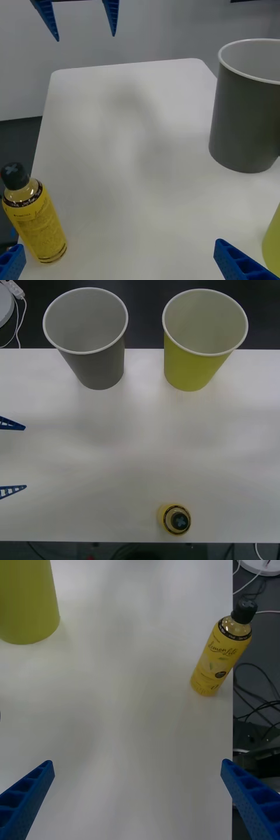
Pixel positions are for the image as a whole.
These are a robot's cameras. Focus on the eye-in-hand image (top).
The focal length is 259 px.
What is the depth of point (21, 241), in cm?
48.1
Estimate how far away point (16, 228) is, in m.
0.370
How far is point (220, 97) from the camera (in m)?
0.517
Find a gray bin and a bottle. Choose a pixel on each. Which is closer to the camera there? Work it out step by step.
Gray bin: pixel (245, 120), depth: about 48.6 cm
Bottle: pixel (31, 222), depth: about 35.6 cm
Depths: 35.6 < 48.6
Closer: bottle
